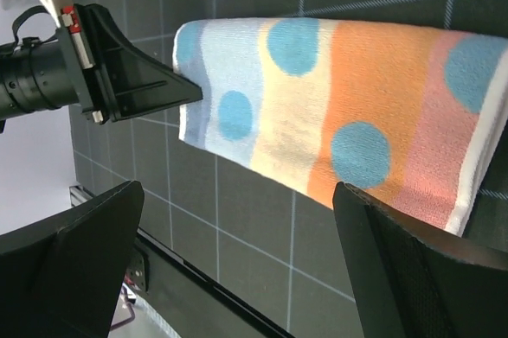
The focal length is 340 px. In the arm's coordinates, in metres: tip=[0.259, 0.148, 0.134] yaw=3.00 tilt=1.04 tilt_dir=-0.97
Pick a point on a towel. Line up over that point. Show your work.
Towel: at (394, 111)
Going straight down, the gripper lands at: (363, 156)
Offset right in the picture ≈ 0.019 m
Offset up in the picture ≈ 0.030 m
Picture right, in the arm's axes = (cos(yaw), sin(yaw)) = (cos(3.00), sin(3.00)) = (-0.990, 0.141)
Picture up, in the arm's axes = (-sin(yaw), cos(yaw)) = (-0.141, -0.990)
Move = offset right · picture right + offset up · picture up = 0.019 · (-0.990, 0.141) + 0.030 · (-0.141, -0.990) = (-0.023, -0.027) m
New position = tip + move = (0.259, 0.148) + (-0.023, -0.027) = (0.236, 0.121) m
Length of the move = √((-0.023)² + (-0.027)²) = 0.035 m
Already lined up (within 0.02 m)? 0.035 ≥ 0.02, so no
